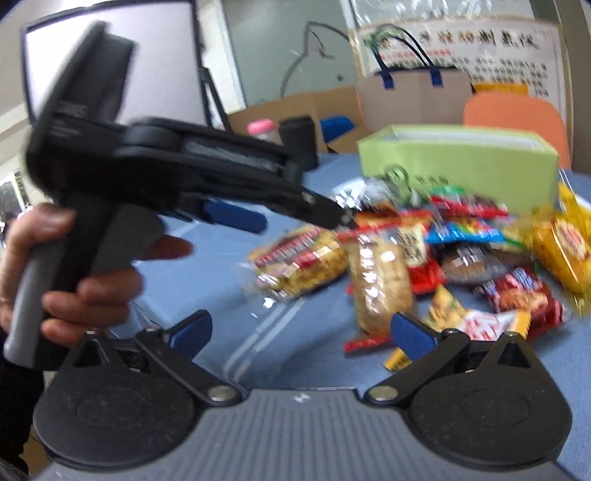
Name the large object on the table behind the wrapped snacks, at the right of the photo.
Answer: It is a light green box.
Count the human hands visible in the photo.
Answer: There is one human hand visible.
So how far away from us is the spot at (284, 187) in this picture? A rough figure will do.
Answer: Approximately 0.11 m.
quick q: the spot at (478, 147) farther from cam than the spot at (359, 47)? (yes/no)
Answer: No
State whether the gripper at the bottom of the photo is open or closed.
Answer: It is open.
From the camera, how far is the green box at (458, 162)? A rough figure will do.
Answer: The camera is 0.30 m from the green box at (458, 162).
